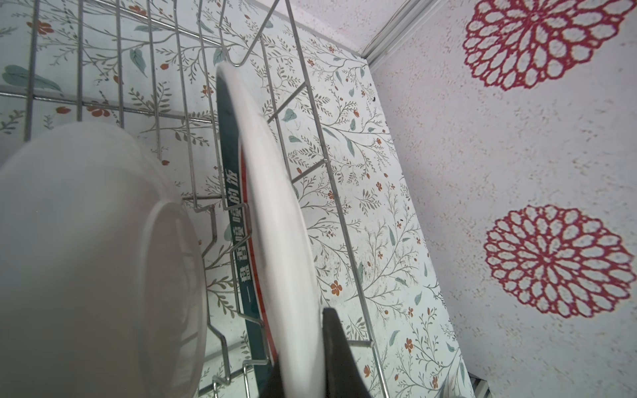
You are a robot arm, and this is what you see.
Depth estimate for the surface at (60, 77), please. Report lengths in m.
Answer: Approx. 0.197m.
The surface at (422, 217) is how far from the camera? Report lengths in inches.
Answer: Approx. 20.8in.
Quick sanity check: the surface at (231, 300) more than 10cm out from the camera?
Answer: Yes.
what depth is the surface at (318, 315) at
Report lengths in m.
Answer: Approx. 0.068m.
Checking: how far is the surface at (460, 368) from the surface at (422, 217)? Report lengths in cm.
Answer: Approx. 27.7cm.
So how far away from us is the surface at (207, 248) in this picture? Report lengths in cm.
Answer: Approx. 22.2cm.
